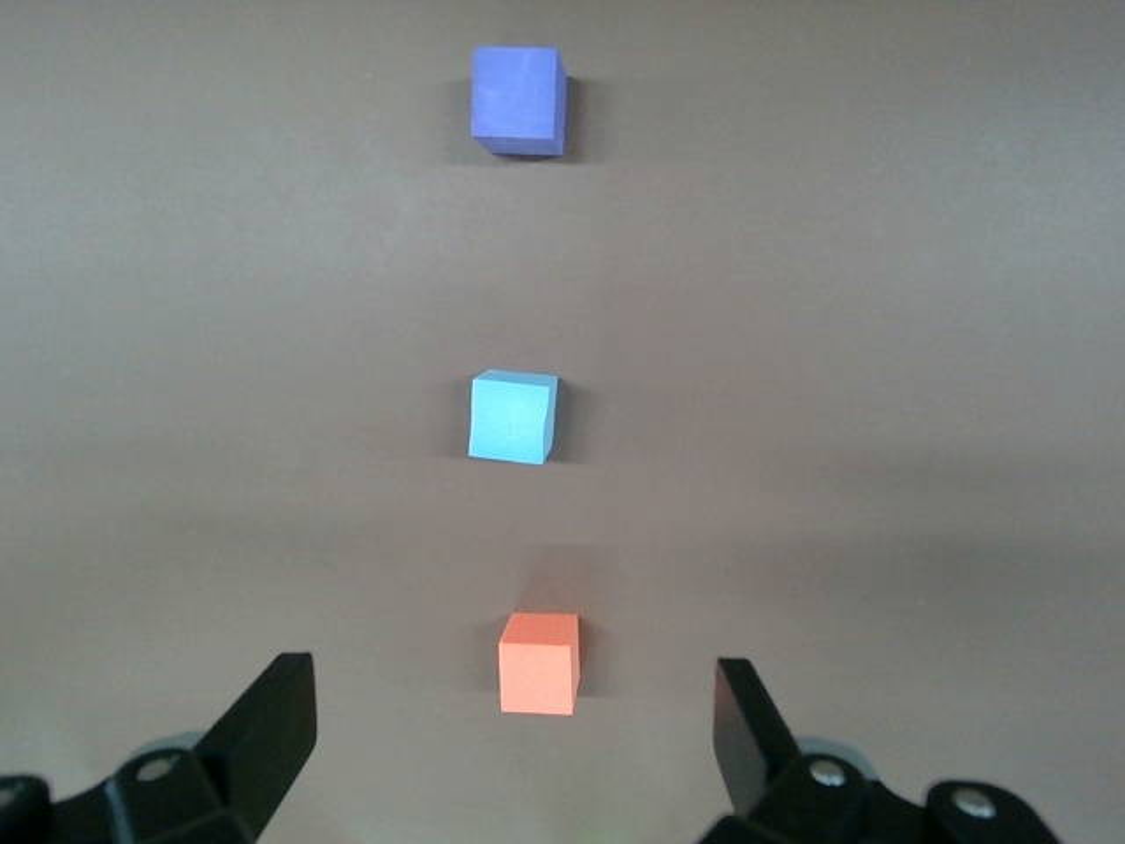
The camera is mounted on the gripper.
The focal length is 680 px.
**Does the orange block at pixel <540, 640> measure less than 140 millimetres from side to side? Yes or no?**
Yes

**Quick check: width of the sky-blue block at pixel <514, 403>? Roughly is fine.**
Approximately 63 millimetres

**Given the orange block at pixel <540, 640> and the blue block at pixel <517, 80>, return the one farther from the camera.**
The orange block

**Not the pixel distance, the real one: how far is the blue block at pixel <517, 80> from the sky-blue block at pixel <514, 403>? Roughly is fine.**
Approximately 229 millimetres

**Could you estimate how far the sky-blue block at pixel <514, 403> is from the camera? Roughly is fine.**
Approximately 512 millimetres

